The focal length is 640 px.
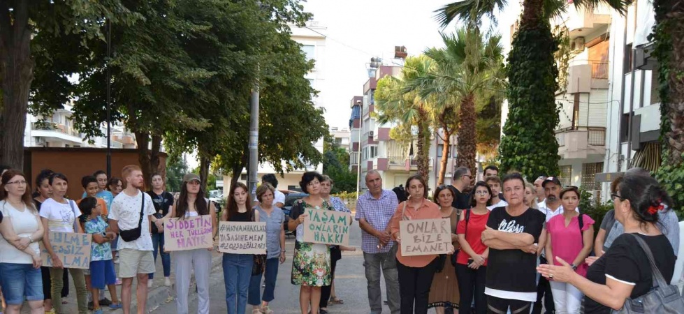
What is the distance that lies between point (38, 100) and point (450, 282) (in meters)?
14.4

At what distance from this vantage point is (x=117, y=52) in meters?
13.7

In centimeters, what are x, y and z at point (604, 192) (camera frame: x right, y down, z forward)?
(963, 132, 2350)

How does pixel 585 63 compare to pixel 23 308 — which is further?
pixel 585 63

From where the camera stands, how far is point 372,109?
6644cm

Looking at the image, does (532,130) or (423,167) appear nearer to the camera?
(532,130)

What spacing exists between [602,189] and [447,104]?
7.69 meters

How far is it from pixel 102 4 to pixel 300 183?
6.26 meters

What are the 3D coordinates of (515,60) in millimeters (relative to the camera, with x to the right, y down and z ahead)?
(4027, -2249, 14906)

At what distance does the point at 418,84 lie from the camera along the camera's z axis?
27.3m

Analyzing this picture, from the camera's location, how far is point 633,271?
3451 millimetres

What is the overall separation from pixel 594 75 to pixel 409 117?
13.6 m

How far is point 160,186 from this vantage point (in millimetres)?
9742

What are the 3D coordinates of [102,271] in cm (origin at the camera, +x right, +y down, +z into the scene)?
(-303, 145, 812)

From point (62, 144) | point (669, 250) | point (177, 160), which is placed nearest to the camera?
point (669, 250)

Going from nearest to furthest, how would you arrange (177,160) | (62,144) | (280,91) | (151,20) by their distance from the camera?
(151,20), (280,91), (177,160), (62,144)

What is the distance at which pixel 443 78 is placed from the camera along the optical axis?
2566 centimetres

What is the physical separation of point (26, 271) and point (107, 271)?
2.00 meters

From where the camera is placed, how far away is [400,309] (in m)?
7.24

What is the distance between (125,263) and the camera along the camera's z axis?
7.30 meters

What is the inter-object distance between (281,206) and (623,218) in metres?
6.75

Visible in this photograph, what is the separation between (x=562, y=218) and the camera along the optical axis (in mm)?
6863
